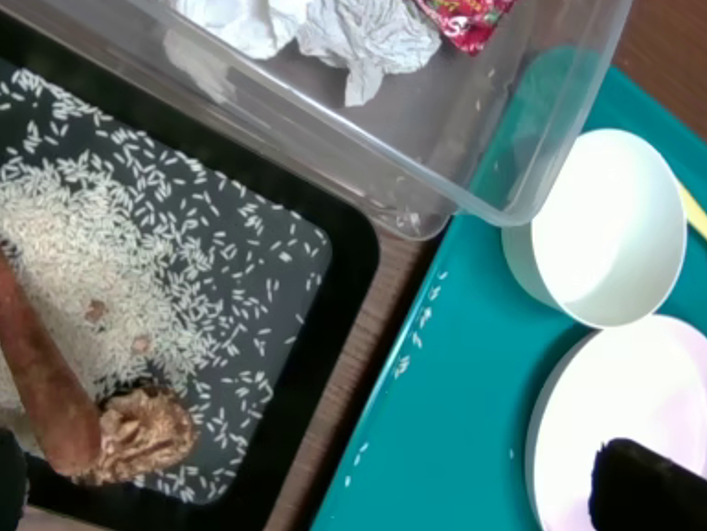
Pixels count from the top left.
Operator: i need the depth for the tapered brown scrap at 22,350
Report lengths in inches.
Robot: 10 inches
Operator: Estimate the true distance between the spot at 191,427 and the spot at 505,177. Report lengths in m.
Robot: 0.21 metres
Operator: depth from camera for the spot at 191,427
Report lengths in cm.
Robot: 30 centimetres
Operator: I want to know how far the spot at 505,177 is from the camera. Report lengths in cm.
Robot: 32 centimetres
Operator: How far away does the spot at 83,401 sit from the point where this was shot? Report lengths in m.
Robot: 0.26 metres
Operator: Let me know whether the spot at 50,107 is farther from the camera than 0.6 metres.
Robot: no
